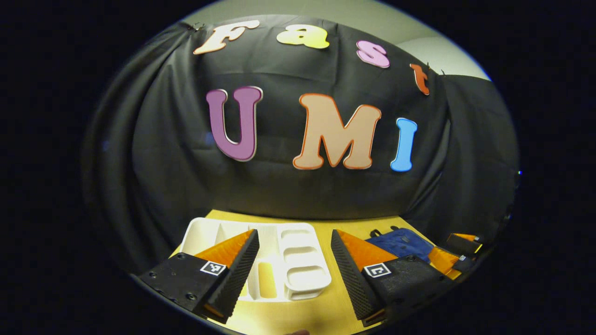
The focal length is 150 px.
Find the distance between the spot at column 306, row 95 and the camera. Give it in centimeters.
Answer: ~40.6 centimeters
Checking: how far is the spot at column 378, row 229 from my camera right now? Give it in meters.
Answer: ~0.627 meters
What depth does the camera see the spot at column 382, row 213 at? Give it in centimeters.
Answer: ~66.7 centimeters
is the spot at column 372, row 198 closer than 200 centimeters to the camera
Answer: Yep
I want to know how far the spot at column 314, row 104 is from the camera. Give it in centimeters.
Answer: ~42.2 centimeters
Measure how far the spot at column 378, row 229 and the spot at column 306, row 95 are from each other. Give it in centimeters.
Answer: ~74.5 centimeters
